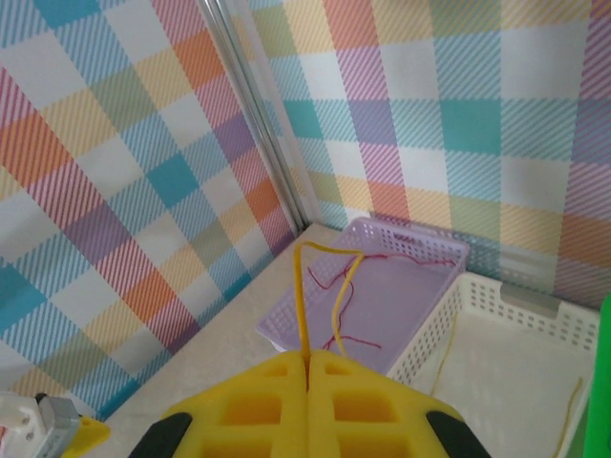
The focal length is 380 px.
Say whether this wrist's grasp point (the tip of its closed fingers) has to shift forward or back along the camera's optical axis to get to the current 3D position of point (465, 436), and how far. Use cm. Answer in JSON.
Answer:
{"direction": "back", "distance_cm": 3.6}

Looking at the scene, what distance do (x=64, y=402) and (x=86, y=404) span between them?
1.611 feet

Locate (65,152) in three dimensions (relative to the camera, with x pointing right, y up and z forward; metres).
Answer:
(-0.389, 0.129, 0.613)

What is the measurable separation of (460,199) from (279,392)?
2.136 feet

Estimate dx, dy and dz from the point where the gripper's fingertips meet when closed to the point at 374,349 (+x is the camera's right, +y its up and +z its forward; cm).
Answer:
(12.7, -17.3, 56.0)

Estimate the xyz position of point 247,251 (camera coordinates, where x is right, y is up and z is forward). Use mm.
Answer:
(-135, -53, 950)

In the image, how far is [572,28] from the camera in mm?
408

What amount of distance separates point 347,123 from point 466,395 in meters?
0.502

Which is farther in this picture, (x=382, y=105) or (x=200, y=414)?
(x=382, y=105)

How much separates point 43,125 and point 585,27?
0.736 meters

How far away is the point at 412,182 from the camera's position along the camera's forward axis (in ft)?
2.298

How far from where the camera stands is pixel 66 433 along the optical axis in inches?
12.64

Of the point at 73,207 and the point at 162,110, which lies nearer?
the point at 73,207

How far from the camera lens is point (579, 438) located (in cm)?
40.4

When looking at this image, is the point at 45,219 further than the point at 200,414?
Yes

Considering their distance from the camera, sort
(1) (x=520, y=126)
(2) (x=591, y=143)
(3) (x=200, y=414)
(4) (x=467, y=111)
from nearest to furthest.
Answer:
(3) (x=200, y=414) < (2) (x=591, y=143) < (1) (x=520, y=126) < (4) (x=467, y=111)

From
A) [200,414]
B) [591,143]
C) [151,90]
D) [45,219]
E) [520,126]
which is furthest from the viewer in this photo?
[151,90]

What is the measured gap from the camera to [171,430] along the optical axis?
0.195ft

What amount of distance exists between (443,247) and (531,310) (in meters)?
0.185

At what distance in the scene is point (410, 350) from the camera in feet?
1.804

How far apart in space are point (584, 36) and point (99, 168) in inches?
28.18

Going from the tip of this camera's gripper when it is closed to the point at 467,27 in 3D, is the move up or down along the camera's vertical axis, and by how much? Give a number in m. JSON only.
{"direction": "up", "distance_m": 0.294}

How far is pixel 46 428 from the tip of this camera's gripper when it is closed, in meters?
0.333

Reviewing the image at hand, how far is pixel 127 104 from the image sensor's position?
0.664 m

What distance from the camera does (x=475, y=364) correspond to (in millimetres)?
579

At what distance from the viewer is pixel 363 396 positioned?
0.234 feet

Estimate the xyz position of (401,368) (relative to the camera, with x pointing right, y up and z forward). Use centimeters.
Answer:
(14.5, -20.0, 54.1)
